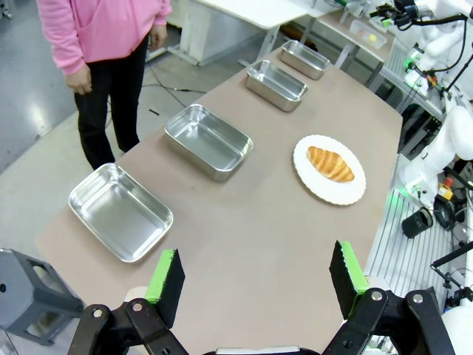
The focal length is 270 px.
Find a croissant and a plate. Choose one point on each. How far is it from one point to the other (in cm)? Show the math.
Croissant: at (329, 163), depth: about 68.2 cm
Plate: at (335, 192), depth: about 65.7 cm
Gap in the image plane: about 7.8 cm
Depth gap = 68.2 - 65.7 = 2.5 cm
Distance = sqrt(gap in the image plane^2 + depth gap^2) = sqrt(7.8^2 + 2.5^2) = 8.2 cm
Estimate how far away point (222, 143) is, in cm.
64.5
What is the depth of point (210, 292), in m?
0.46
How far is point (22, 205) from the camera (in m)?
1.19
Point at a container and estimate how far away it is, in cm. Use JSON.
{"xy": [212, 144], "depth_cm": 64.1}
